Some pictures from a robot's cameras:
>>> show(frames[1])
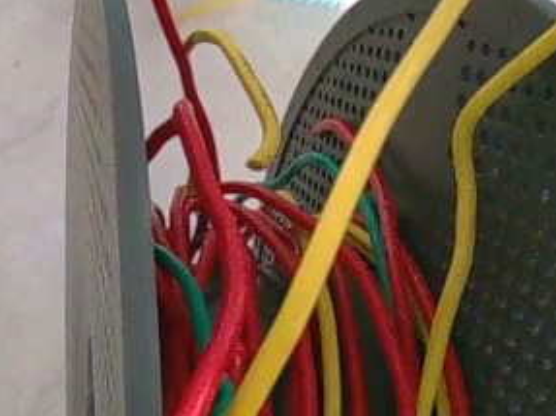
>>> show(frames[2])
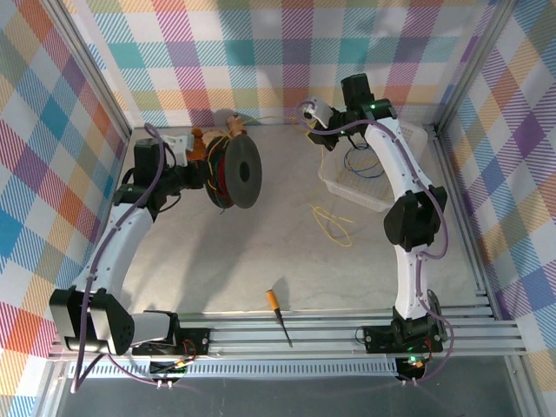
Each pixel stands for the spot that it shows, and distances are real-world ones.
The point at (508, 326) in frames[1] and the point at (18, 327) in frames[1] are 10.8 inches apart.
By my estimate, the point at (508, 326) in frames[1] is 6.1 inches from the camera.
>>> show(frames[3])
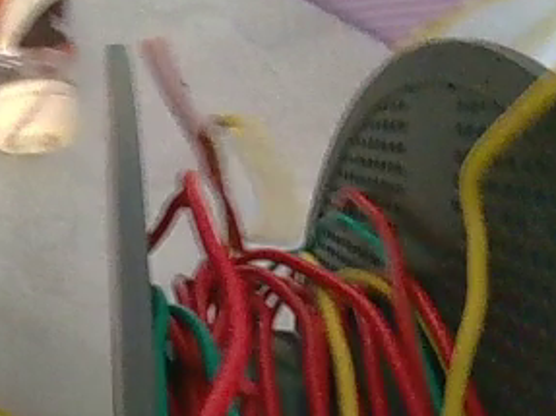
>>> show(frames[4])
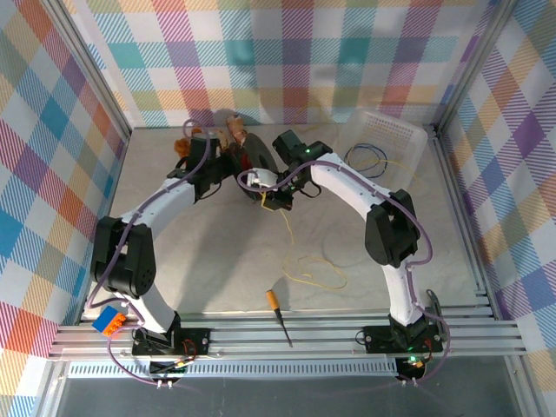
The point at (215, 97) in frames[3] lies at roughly 14.2 inches from the camera.
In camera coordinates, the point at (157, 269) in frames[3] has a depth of 11.9 inches.
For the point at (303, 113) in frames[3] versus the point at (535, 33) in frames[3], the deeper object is the point at (535, 33) in frames[3].
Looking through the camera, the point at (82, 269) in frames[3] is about 11.0 inches away.
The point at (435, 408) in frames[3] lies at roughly 5.4 inches from the camera.
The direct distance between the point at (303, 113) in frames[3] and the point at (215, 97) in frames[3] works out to 2.1 inches.
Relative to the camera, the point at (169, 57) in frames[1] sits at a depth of 21.1 inches.
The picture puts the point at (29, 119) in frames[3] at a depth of 10.2 inches.
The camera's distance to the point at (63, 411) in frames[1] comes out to 13.9 inches.
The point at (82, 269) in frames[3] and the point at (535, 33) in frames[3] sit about 12.2 inches from each other.
